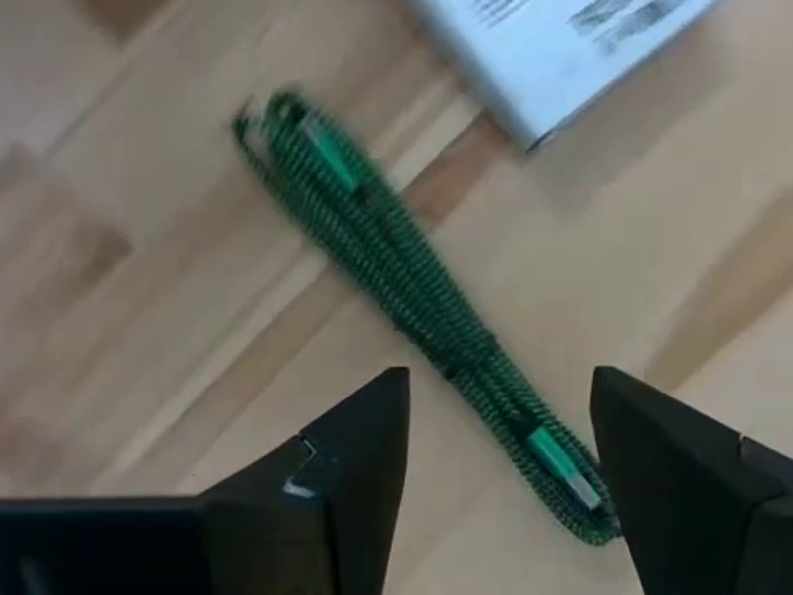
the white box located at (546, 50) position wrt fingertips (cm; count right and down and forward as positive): 1.4, -7.2, 7.9
